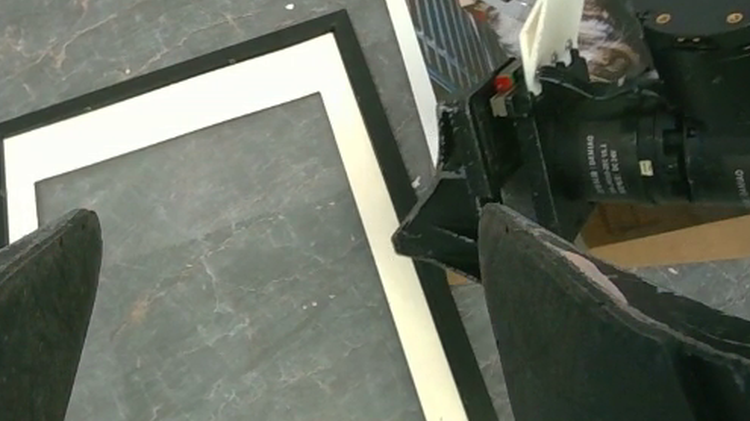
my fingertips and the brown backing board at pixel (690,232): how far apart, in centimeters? approx 40.5 cm
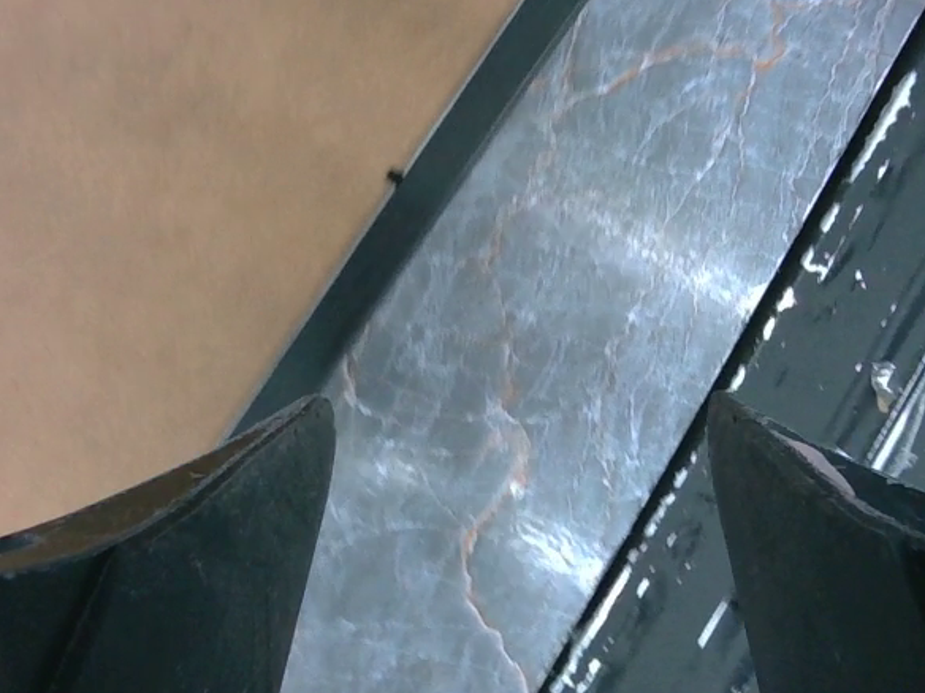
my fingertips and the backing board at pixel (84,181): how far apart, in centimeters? approx 16.5 cm
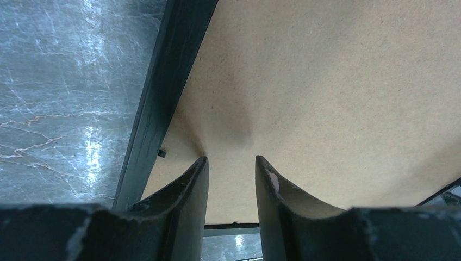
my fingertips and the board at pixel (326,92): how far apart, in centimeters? approx 7.4 cm
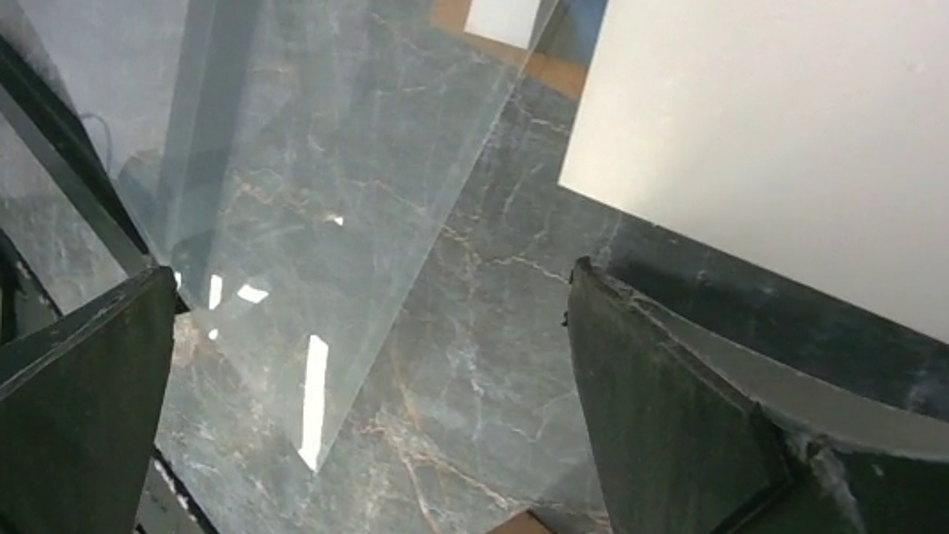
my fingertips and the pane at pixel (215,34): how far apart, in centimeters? approx 13.1 cm
